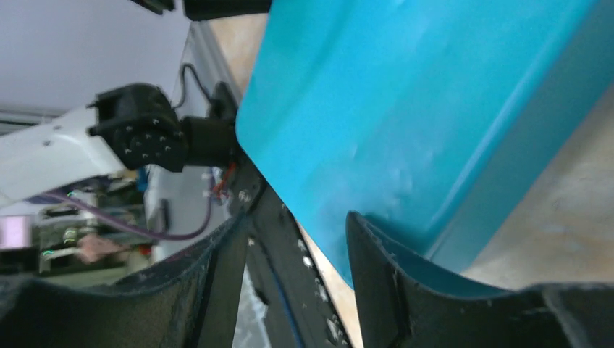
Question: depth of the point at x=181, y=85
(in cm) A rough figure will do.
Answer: 63 cm

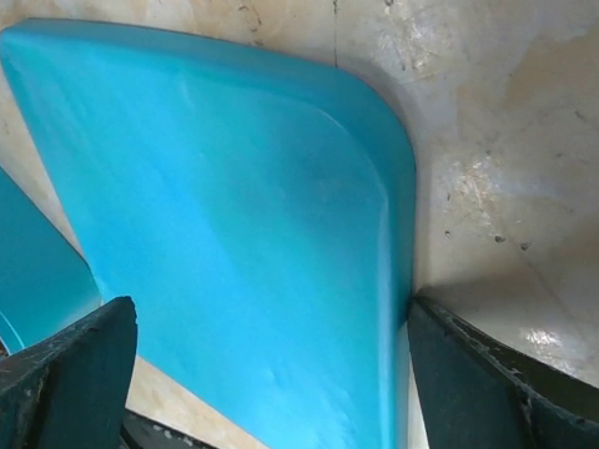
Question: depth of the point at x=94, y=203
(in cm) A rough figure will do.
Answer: 23 cm

